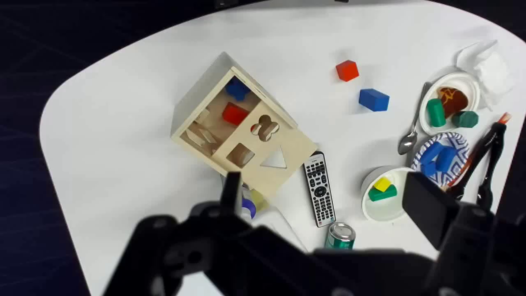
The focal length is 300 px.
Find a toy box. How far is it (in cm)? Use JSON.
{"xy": [243, 132], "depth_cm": 46.9}
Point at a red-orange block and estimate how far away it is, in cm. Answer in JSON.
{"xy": [347, 71], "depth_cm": 56.8}
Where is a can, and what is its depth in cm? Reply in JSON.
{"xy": [341, 236], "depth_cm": 72.7}
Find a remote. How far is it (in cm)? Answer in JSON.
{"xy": [320, 193], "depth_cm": 68.9}
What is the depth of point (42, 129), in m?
0.522
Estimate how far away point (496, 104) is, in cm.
71.6
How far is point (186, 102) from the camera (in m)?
0.503
